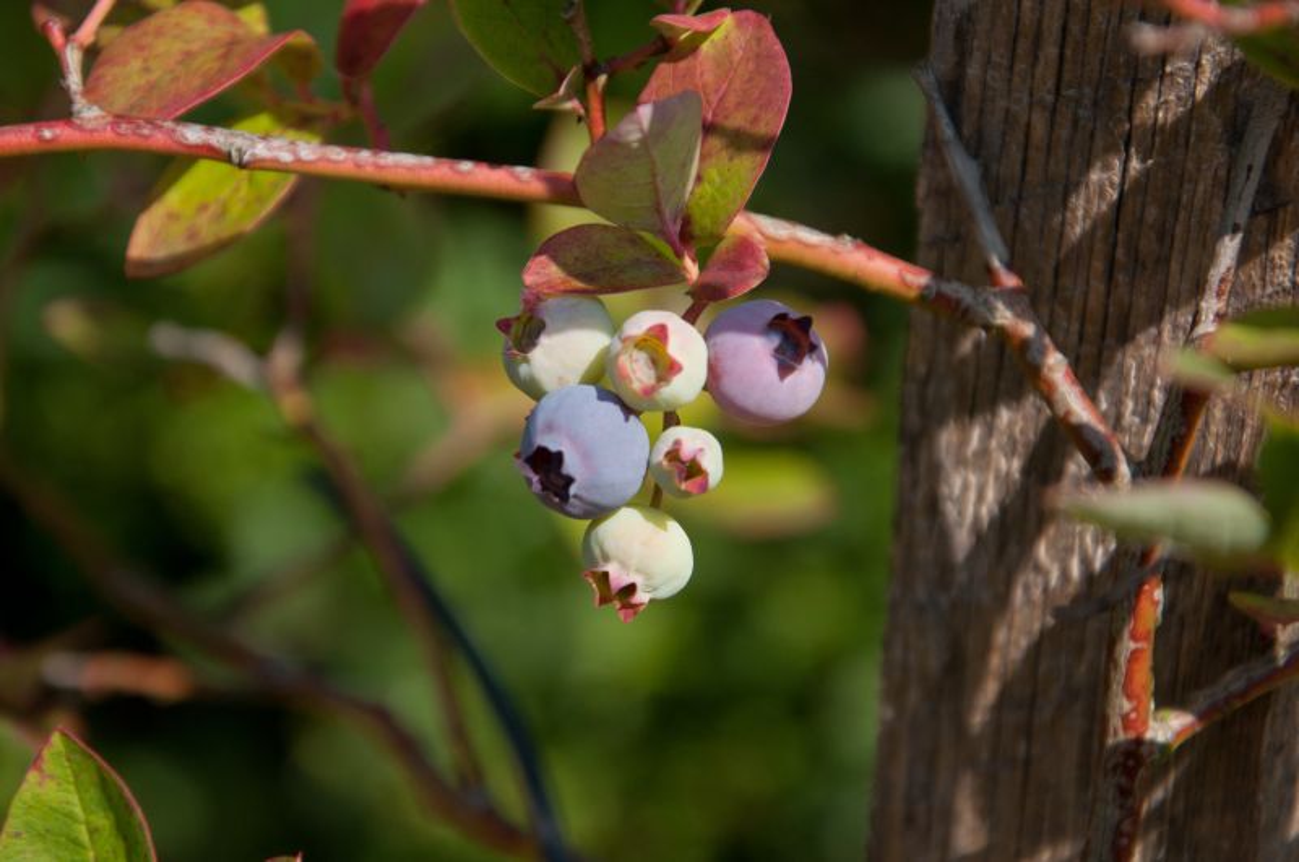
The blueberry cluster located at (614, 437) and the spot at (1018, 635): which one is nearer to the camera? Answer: blueberry cluster located at (614, 437)
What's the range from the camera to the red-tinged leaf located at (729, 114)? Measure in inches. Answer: 9.5
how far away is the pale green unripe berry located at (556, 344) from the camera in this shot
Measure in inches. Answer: 9.4
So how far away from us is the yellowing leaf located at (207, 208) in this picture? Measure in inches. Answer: 10.9
